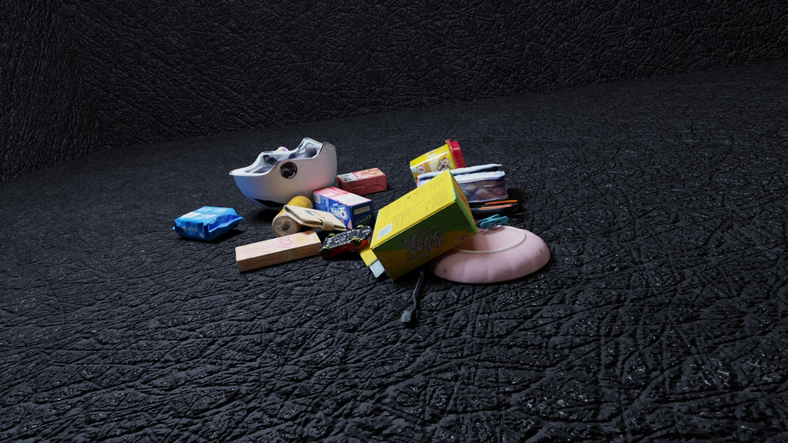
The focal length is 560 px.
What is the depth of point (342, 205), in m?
1.220
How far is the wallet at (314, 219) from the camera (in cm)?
115.3
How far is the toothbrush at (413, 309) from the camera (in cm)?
82.0
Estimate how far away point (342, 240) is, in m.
1.010
